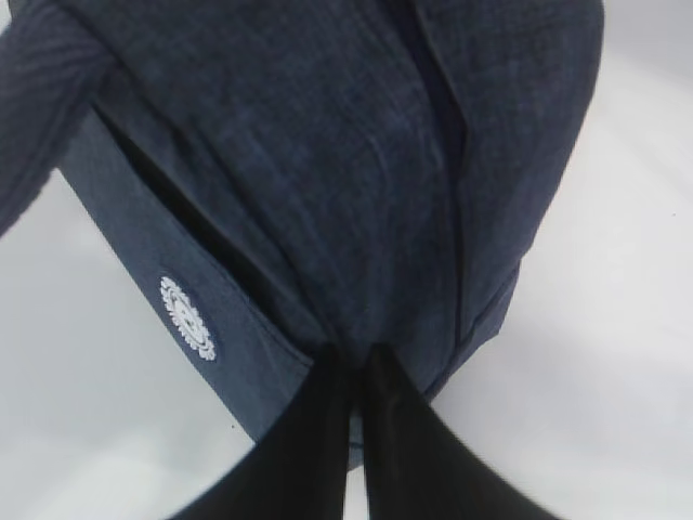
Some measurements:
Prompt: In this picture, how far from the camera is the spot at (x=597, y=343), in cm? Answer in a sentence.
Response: Relative to the camera, the spot at (x=597, y=343) sits at a depth of 23.1 cm.

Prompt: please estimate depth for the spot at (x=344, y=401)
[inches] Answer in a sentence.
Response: The spot at (x=344, y=401) lies at roughly 3.7 in from the camera.

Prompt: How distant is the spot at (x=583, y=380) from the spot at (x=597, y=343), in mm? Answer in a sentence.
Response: As the crow flies, the spot at (x=597, y=343) to the spot at (x=583, y=380) is 19 mm.

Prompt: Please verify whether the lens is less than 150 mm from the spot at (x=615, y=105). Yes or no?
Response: no

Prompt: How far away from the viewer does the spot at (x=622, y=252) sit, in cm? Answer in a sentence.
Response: From the lens, the spot at (x=622, y=252) is about 25.8 cm away.

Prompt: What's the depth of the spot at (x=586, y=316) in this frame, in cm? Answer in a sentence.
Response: The depth of the spot at (x=586, y=316) is 23.7 cm.

